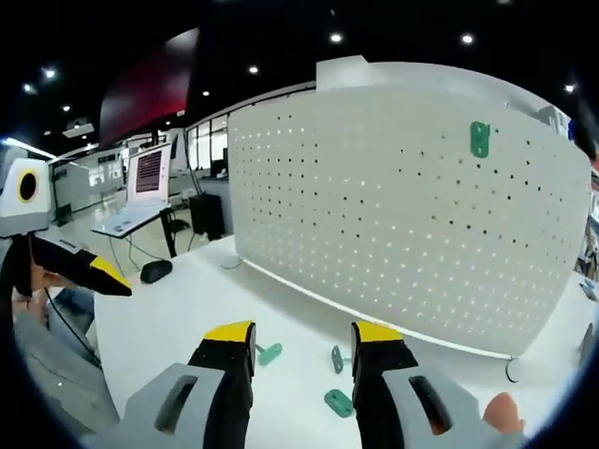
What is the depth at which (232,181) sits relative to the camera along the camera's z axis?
17.00 inches

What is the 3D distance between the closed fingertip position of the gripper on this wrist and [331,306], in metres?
0.24

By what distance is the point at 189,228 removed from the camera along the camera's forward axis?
2.77 m

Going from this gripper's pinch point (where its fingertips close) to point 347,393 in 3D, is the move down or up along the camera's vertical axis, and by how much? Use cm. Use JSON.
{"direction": "down", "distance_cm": 15.4}

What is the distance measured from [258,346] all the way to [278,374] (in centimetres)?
5.7

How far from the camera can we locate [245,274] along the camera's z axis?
1.465 ft

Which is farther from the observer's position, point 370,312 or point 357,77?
point 357,77

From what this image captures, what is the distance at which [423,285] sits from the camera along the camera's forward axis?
24.0 cm

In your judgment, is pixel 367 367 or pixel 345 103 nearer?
pixel 367 367

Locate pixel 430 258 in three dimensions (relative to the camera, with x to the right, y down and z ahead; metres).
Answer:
(0.173, 0.037, 0.225)

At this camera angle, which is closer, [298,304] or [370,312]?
[370,312]

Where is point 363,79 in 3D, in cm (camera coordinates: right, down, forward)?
(79.6, -199.9, 192.8)

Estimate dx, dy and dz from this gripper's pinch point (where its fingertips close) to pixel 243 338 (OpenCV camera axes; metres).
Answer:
(-0.040, -0.004, -0.044)

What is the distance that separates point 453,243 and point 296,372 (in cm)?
27.1

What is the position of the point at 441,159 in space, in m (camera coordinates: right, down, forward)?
(0.166, -0.086, 0.183)

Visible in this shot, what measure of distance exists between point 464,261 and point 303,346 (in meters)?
0.26

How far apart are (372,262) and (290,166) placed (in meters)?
0.20

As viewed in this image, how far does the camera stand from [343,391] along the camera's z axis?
191 mm

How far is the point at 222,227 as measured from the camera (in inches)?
99.61

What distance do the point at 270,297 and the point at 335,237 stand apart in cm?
18.2

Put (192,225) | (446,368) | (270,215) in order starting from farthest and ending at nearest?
(192,225)
(270,215)
(446,368)

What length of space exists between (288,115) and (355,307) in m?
0.35

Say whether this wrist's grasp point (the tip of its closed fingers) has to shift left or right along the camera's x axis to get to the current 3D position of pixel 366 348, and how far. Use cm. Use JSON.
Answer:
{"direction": "right", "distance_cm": 1.7}

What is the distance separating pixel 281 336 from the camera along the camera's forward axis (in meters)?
0.29

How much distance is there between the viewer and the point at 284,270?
41.1 centimetres

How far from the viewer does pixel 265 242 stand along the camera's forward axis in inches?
16.53

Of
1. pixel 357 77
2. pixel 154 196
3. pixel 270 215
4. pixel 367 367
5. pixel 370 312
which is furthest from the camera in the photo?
pixel 357 77
